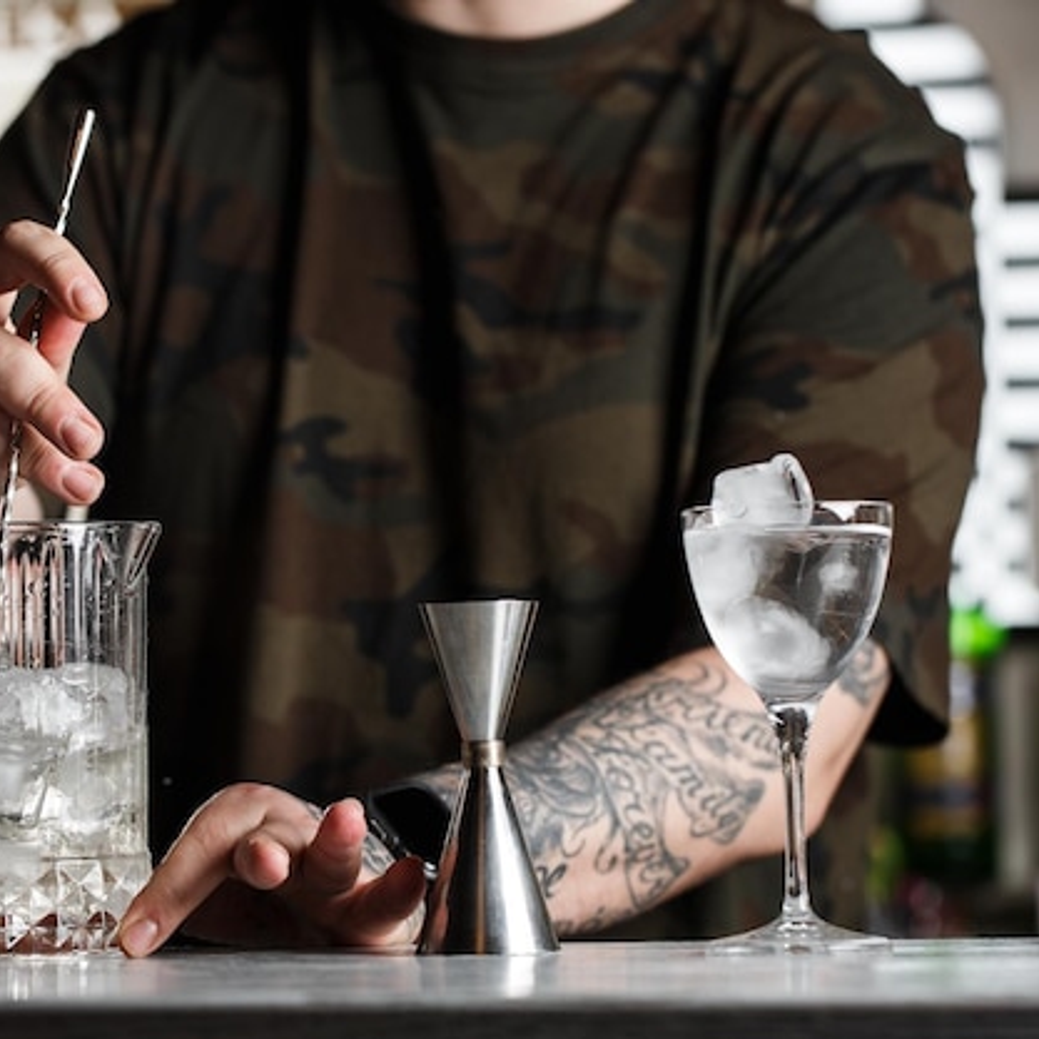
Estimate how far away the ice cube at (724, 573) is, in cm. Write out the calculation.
Opposite edges: (714, 525), (714, 610)
Real size ≈ 3.8 cm
Size in the image = 610 − 525 = 85 px
Focal length ≈ 2430 px
Depth = focal length × real size ÷ size in the image = 2430 × 3.8 ÷ 85 = 108.6 cm
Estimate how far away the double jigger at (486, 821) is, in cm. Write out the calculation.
Opposite edges: (490, 599), (490, 956)
Real size ≈ 15.4 cm
Size in the image = 956 − 599 = 357 px
Depth = focal length × real size ÷ size in the image = 2430 × 15.4 ÷ 357 = 104.8 cm
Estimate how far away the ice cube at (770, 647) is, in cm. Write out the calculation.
Opposite edges: (717, 646), (830, 646)
Real size ≈ 5.1 cm
Size in the image = 830 − 717 = 113 px
Depth = focal length × real size ÷ size in the image = 2430 × 5.1 ÷ 113 = 109.7 cm
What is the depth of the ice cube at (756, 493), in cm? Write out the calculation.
Opposite edges: (711, 496), (814, 497)
Real size ≈ 4.6 cm
Size in the image = √((814 − 711)² + (497 − 496)²) = 103 px
Depth = focal length × real size ÷ size in the image = 2430 × 4.6 ÷ 103 = 108.5 cm
